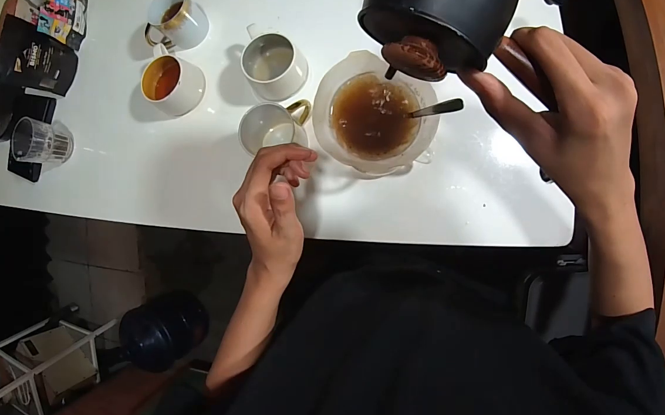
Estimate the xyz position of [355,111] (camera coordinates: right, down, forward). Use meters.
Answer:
(0.023, -0.097, 0.359)

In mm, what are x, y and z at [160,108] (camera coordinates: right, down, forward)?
(-294, -165, 548)

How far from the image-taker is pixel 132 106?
55.6cm

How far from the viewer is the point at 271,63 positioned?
0.525 m

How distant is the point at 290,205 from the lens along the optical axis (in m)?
0.294

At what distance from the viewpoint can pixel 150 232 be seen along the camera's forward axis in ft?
5.113

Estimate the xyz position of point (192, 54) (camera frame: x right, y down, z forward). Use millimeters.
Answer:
(-246, -261, 552)

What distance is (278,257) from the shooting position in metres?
0.335

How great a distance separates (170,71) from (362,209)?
38.5cm

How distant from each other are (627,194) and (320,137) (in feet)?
0.891

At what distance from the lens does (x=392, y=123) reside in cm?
35.4

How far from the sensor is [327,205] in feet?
1.709

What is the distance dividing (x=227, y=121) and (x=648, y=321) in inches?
24.31

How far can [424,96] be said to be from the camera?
13.34 inches

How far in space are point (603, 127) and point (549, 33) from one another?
0.054 meters

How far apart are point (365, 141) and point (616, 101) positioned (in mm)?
252

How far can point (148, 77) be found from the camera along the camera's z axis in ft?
1.614
